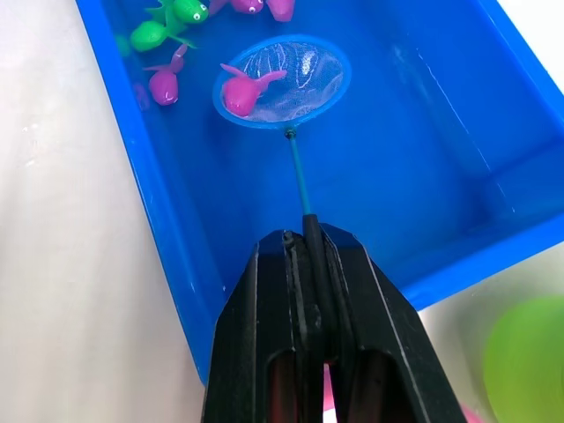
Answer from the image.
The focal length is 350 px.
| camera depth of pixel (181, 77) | 210 mm. |
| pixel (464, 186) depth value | 193 mm. |
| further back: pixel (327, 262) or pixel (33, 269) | Pixel (33, 269). |
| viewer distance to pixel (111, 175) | 212 mm. |
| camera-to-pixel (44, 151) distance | 215 mm. |
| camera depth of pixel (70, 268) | 195 mm. |
